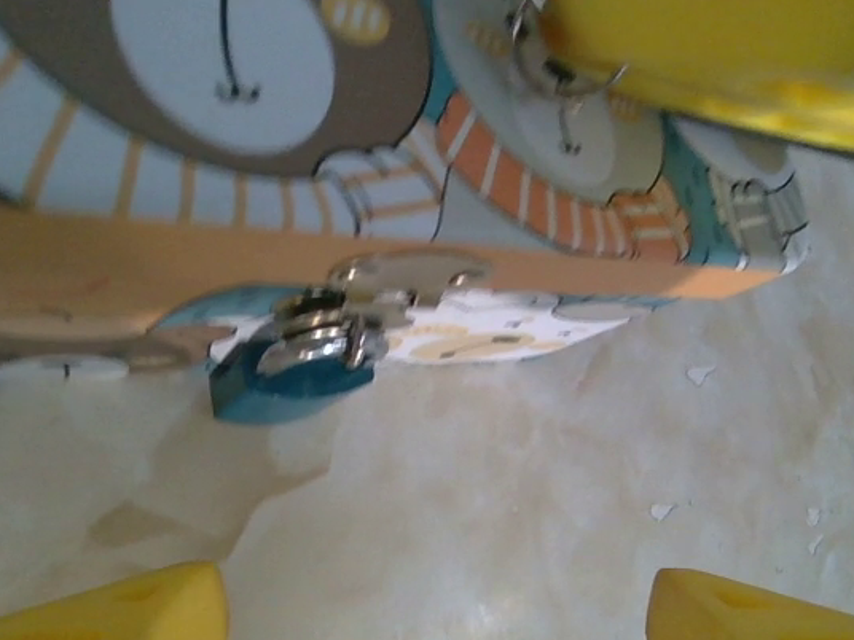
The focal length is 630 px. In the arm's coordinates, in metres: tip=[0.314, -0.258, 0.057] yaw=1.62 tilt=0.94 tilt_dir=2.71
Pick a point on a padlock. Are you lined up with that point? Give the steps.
Padlock: pixel (292, 365)
Going straight down, the gripper lands at: (326, 595)
Gap right in the image ~ -0.022 m
Gap up in the image ~ 0.036 m
Image right, in the arm's axes = (cos(yaw), sin(yaw)) = (cos(1.62), sin(1.62)) = (-0.049, 0.999)
Image up, in the arm's axes = (-sin(yaw), cos(yaw)) = (-0.999, -0.049)
Move = gap right * image right + gap up * image up = -0.022 * (-0.049, 0.999) + 0.036 * (-0.999, -0.049) = (-0.035, -0.024) m
Goal = tip + move = (0.314, -0.258) + (-0.035, -0.024) = (0.279, -0.282) m
Distance to move = sqrt((-0.035)**2 + (-0.024)**2) = 0.042 m
Lined up (within 0.02 m)? 0.042 >= 0.02, so no
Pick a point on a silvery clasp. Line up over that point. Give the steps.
Silvery clasp: pixel (403, 274)
Going straight down, the gripper lands at: (326, 595)
Gap right in the image ~ -0.018 m, ignoring height (the point only appears right of the landing spot because of the viewpoint)
Gap up in the image ~ 0.041 m
Image right, in the arm's axes = (cos(yaw), sin(yaw)) = (cos(1.62), sin(1.62)) = (-0.049, 0.999)
Image up, in the arm's axes = (-sin(yaw), cos(yaw)) = (-0.999, -0.049)
Move = gap right * image right + gap up * image up = -0.018 * (-0.049, 0.999) + 0.041 * (-0.999, -0.049) = (-0.040, -0.020) m
Goal = tip + move = (0.314, -0.258) + (-0.040, -0.020) = (0.274, -0.278) m
Distance to move = sqrt((-0.040)**2 + (-0.020)**2) = 0.045 m
Lined up to begin with (within 0.02 m)? 0.045 >= 0.02, so no
